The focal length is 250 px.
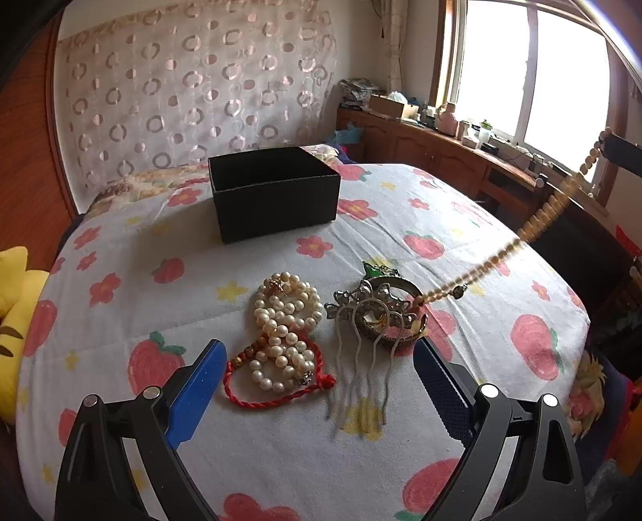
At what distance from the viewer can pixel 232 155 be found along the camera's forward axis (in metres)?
0.284

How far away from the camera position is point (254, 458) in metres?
0.103

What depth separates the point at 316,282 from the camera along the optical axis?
205 mm

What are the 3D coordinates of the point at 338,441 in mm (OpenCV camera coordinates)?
(10, 95, 114)

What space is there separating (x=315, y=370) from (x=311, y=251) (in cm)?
12.0

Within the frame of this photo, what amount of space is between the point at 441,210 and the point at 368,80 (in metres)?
2.296

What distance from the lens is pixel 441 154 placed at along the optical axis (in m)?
1.242

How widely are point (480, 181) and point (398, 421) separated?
1.396m

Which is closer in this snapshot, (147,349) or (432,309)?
(147,349)

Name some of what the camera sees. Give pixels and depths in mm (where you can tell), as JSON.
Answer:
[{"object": "black box", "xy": [275, 192], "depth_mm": 220}, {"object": "bed", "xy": [120, 304], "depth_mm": 166}, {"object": "beige bead necklace", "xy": [534, 224]}, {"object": "silver hair comb", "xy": [364, 292], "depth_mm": 169}, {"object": "yellow plush toy", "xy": [16, 312]}, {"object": "green ornament", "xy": [377, 270], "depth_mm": 216}]

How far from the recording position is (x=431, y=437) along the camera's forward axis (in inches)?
4.51

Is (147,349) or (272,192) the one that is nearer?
(147,349)

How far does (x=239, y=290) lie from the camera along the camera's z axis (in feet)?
0.631

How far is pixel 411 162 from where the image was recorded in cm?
148.2

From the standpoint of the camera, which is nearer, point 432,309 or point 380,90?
point 432,309

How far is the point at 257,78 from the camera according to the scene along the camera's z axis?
146.1 centimetres

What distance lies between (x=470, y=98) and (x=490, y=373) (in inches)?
83.14

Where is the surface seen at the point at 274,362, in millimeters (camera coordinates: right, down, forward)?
(-29, 56, 146)
